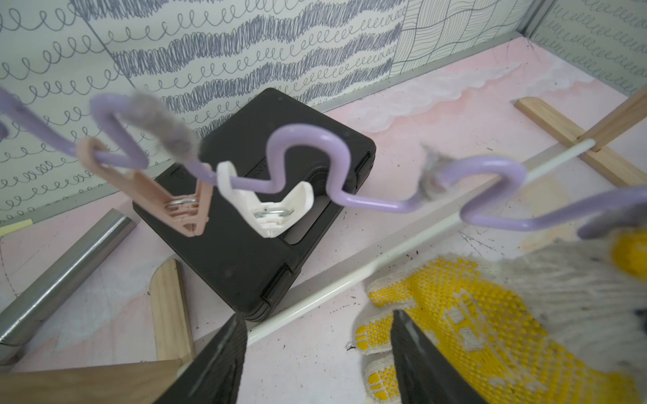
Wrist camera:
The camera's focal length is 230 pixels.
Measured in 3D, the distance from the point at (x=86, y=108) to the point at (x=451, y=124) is 0.51 m.
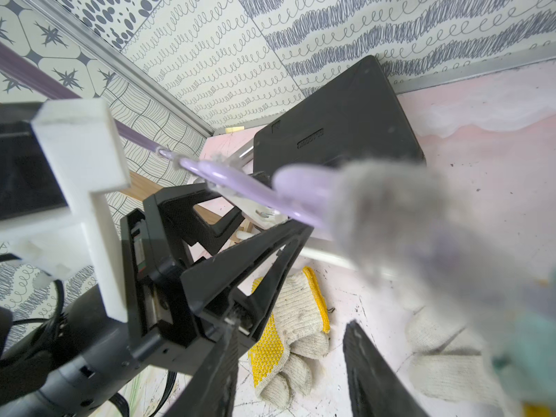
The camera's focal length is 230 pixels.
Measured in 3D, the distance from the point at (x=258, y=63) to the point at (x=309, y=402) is 0.50 m.
